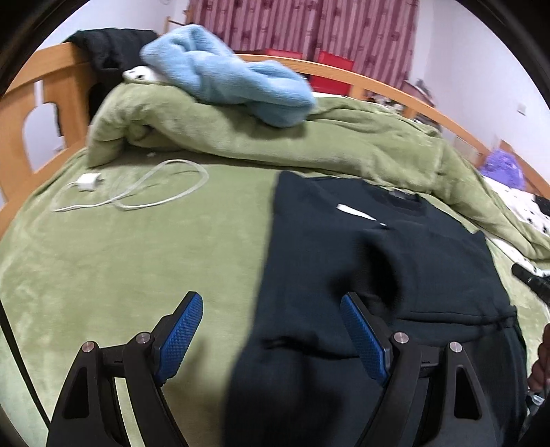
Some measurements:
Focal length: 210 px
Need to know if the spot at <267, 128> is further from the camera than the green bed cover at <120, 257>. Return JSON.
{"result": true}
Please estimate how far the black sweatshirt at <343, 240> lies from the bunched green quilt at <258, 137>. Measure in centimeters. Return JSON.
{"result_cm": 27}
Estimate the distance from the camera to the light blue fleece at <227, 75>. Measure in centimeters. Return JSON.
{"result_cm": 29}
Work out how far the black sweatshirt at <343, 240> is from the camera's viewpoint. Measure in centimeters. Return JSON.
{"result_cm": 26}
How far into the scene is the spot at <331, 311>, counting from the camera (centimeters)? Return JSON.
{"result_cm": 18}
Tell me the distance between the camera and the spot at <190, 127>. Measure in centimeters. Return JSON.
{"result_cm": 34}
